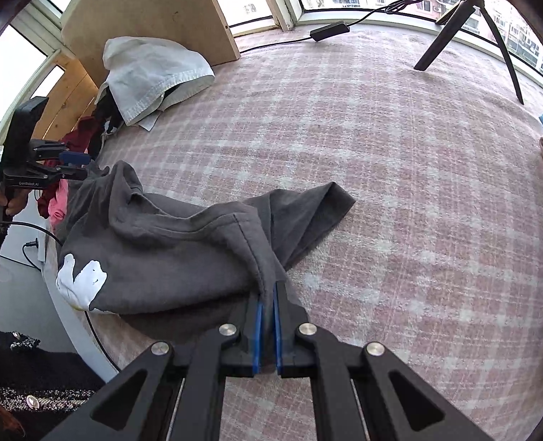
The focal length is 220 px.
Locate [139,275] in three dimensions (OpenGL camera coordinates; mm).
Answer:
(-111, -45, -157)

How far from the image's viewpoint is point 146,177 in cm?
28.9

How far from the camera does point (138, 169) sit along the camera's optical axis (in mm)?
307

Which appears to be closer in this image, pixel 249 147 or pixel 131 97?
pixel 249 147

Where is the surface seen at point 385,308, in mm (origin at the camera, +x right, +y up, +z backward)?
(84, -64, -137)

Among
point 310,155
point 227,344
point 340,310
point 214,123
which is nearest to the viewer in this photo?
point 227,344

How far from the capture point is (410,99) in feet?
0.614

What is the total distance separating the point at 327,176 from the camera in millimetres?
190

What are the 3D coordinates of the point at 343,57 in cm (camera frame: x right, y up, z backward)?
(10.5, 23.9, -24.4)

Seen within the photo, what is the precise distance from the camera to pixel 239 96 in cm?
27.7

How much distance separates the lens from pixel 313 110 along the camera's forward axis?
223 mm

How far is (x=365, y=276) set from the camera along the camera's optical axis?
151 millimetres

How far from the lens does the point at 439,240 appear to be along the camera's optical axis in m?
0.138

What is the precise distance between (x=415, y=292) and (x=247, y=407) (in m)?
0.168

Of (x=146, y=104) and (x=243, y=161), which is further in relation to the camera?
(x=146, y=104)

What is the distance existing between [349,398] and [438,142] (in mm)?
226

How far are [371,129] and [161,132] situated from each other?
0.320 m

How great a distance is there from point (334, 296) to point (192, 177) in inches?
7.96

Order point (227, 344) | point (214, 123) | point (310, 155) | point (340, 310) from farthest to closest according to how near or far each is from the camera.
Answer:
point (214, 123), point (310, 155), point (340, 310), point (227, 344)

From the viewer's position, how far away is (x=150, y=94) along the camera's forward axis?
30.2 centimetres

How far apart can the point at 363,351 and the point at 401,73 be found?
0.311m

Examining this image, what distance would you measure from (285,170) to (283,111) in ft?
0.285

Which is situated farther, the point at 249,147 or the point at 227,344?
the point at 249,147
